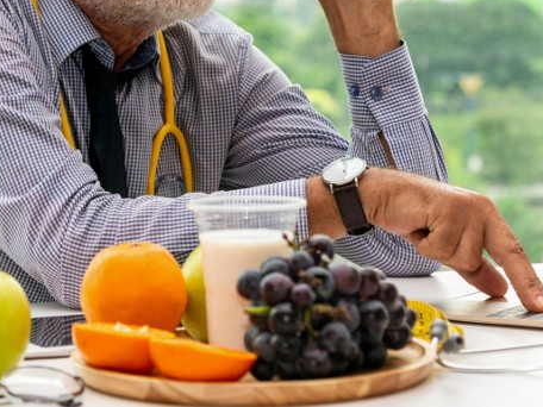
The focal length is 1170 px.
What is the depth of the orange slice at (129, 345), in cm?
99.6
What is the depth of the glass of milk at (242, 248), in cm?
103.0
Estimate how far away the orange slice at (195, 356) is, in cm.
94.8
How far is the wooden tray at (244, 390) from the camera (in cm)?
94.7
